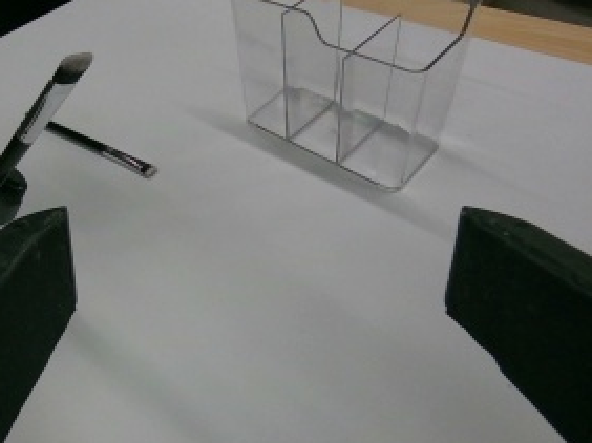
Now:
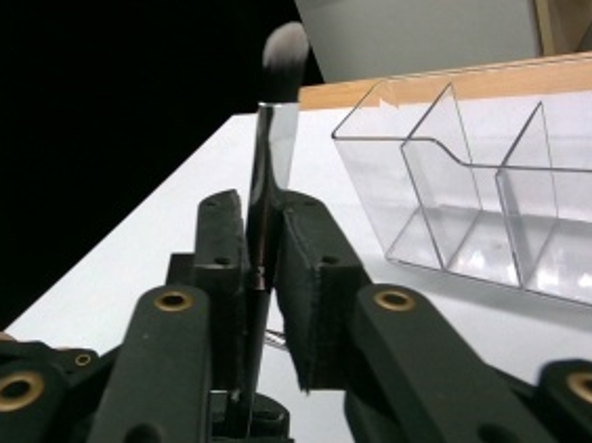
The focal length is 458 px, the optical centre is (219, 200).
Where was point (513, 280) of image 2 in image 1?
[333, 156]
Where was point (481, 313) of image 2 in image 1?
[300, 175]
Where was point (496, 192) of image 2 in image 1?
[340, 74]
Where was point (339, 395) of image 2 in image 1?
[173, 213]
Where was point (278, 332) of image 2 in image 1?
[141, 162]
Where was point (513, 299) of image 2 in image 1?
[328, 170]
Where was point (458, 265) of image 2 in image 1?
[299, 138]
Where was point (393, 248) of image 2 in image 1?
[255, 115]
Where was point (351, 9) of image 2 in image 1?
out of view
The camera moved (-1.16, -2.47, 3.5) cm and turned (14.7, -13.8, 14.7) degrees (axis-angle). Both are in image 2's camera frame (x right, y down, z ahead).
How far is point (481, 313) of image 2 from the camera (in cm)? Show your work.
Same point in image 1: (300, 175)
Lens distortion: small
Without the rotation = (300, 175) rotated by (-14.7, 13.8, -14.7) degrees = (428, 259)
Parallax in y = 259 - 313 = -54 px
Pixels from centre = 259 - 200 = 59 px
Depth = (focal length * move down - pixels from centre * move ahead) / parallax = (458 * (-2.47) - 59 * 3.5) / (-54) = (-1131.26 - 206.5) / (-54) = -1337.76 / (-54) = 24.8 cm
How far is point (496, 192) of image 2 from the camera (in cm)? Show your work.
Same point in image 1: (340, 74)
Lens distortion: small
Without the rotation = (340, 74) rotated by (-14.7, 13.8, -14.7) degrees = (435, 146)
Parallax in x = 435 - 496 = -61 px
Pixels from centre = 435 - 219 = 216 px
Depth = (focal length * move right - pixels from centre * move ahead) / parallax = (458 * (-1.16) - 216 * 3.5) / (-61) = (-531.28 - 756) / (-61) = -1287.28 / (-61) = 21.1 cm
